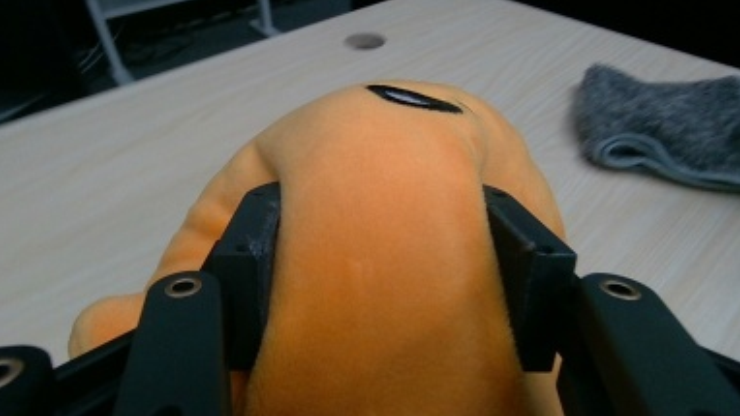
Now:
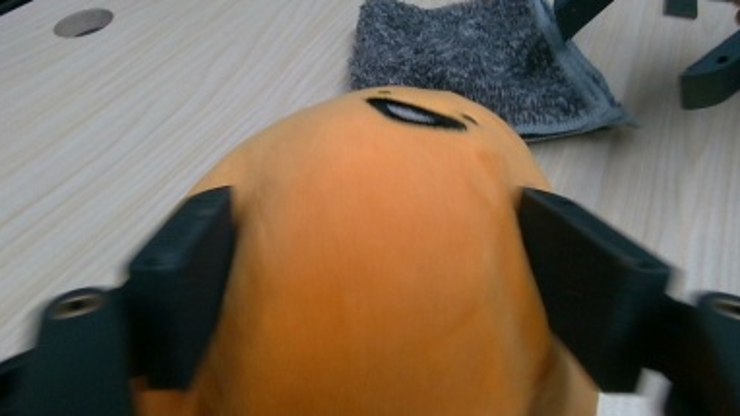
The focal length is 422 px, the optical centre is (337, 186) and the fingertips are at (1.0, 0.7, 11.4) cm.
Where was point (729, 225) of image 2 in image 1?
out of view
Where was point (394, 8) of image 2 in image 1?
[615, 76]
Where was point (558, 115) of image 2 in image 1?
out of view
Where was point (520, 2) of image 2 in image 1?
[732, 89]
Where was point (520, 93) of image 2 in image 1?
[723, 151]
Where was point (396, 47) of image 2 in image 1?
[619, 101]
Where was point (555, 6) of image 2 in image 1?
out of view
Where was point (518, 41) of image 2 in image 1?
[726, 116]
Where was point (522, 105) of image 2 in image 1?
[723, 159]
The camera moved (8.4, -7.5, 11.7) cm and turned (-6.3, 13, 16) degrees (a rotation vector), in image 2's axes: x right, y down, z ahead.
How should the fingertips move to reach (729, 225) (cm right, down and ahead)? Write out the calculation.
In image 1: out of view, so can't triangulate
Depth ~ 19.7 cm
Right of the camera ~ 18.5 cm
Down from the camera ~ 1.9 cm
From the fingertips = (right, down, depth) - fingertips = (18.5, 1.9, 19.7) - (1.0, 0.7, 11.4) = (17.5, 1.2, 8.3) cm
Is that point where the fingertips would close? no
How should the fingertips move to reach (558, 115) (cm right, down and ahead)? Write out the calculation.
In image 1: out of view, so can't triangulate
Depth ~ 21.7 cm
Right of the camera = (x - centre x) * depth / focal length = (558 - 337) * 21.7 / 422 = 11.4 cm
Down from the camera = (y - centre y) * depth / focal length = (115 - 186) * 21.7 / 422 = -3.7 cm
From the fingertips = (right, down, depth) - fingertips = (11.4, -3.7, 21.7) - (1.0, 0.7, 11.4) = (10.4, -4.4, 10.3) cm
Is that point where the fingertips would close? no
